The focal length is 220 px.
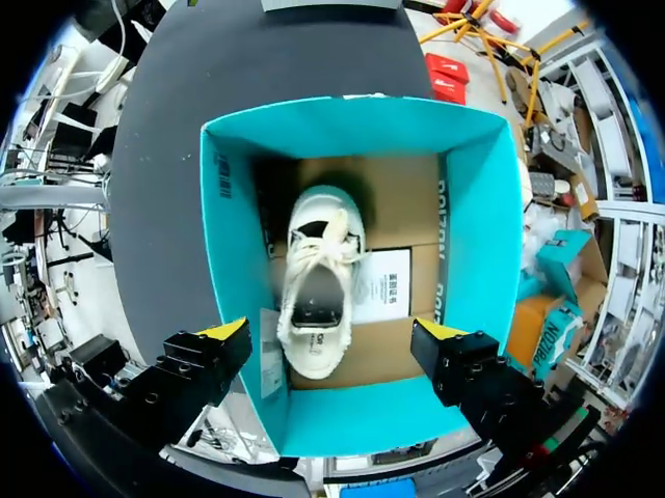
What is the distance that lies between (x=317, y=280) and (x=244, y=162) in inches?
6.27

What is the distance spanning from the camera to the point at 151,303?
0.32 metres

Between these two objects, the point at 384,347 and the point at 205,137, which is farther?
the point at 384,347

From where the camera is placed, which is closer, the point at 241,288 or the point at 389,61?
the point at 241,288

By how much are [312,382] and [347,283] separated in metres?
0.23

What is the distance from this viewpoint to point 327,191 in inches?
10.02

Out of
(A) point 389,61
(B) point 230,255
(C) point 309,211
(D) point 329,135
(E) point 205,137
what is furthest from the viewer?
(A) point 389,61

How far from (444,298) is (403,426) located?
0.21m

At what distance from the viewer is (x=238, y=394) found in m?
0.41

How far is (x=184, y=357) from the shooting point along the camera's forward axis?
6.7cm

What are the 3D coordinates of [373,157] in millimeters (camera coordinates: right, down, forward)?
(56, -128, 292)

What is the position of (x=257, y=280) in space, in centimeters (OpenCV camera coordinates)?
(-9.0, 3.9, 24.5)

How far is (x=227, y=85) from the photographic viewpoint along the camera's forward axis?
270 mm

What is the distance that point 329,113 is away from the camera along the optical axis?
0.528ft

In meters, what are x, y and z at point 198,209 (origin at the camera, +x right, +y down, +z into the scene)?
(-0.213, -0.060, 0.297)

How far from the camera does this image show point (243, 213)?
0.22 metres

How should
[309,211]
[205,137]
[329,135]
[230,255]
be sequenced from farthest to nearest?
[309,211] > [329,135] > [230,255] > [205,137]

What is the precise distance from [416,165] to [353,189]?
0.10m

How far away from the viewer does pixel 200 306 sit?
1.046 ft

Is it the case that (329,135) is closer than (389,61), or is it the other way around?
(329,135)

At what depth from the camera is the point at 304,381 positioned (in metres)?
0.34

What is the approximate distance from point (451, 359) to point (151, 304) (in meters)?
0.49

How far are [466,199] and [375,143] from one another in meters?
0.13
